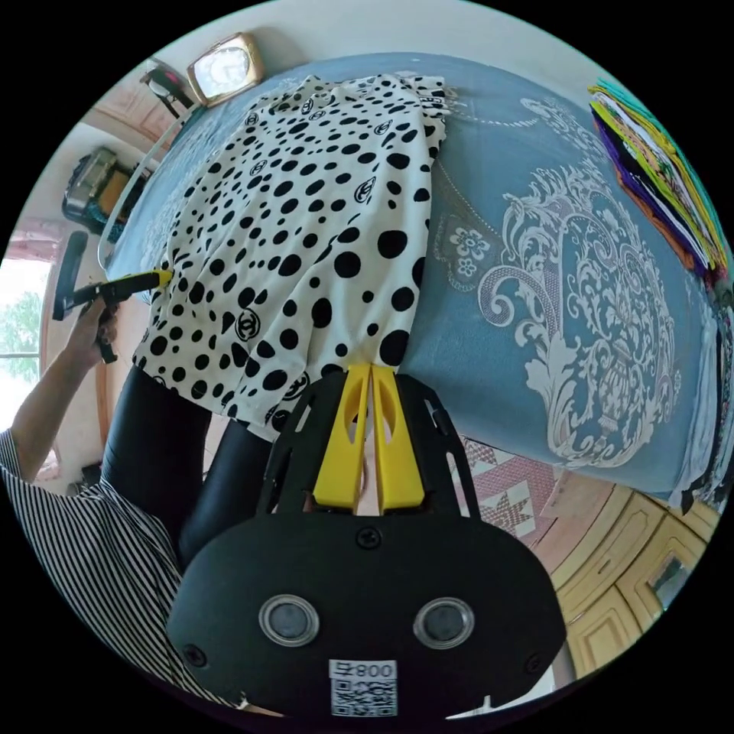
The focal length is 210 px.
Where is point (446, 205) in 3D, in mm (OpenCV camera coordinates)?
(101, -223, 223)

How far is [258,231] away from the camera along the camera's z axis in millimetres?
262

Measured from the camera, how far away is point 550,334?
0.20 meters

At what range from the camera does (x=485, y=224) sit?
215 mm

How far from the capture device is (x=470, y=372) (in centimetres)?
21.9

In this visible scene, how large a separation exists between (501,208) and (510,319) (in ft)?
0.54

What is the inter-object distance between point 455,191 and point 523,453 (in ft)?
1.21

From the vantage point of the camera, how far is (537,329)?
203 mm

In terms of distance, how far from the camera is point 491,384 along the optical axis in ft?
0.70

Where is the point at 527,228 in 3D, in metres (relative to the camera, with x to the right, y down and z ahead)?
(0.214, -0.194, 0.203)

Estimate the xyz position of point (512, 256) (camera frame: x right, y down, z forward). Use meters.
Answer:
(0.178, -0.145, 0.209)

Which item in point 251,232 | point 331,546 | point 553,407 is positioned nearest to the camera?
point 331,546

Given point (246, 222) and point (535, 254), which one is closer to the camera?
point (535, 254)

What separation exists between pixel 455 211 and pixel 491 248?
0.228ft

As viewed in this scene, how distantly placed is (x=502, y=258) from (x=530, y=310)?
0.07 m

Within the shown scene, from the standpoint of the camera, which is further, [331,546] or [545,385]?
[545,385]

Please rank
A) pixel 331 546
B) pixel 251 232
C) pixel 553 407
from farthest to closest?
1. pixel 251 232
2. pixel 553 407
3. pixel 331 546

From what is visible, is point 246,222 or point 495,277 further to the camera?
point 246,222

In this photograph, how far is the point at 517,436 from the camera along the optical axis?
21.6cm

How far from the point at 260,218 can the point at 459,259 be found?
1.010 ft

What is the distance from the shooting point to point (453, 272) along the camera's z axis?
223 mm

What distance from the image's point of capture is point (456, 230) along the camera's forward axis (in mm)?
222

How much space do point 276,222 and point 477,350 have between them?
0.33 metres
